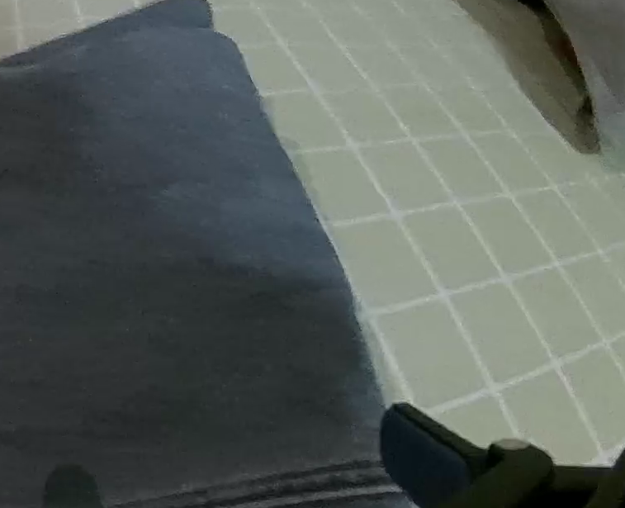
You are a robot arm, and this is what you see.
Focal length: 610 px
Point <399, 282> and the pale green white-gridded sheet at <505, 221>: which is further from the camera?
=> Looks like the pale green white-gridded sheet at <505, 221>.
distance point <488, 289> and the pale green white-gridded sheet at <505, 221>
=> About 4.8cm.
Work out how far point <574, 225> is from point <517, 151>.
=> I'd say 5.6cm.
How far does the camera sit from point <522, 30>?
=> 44.9cm, roughly.
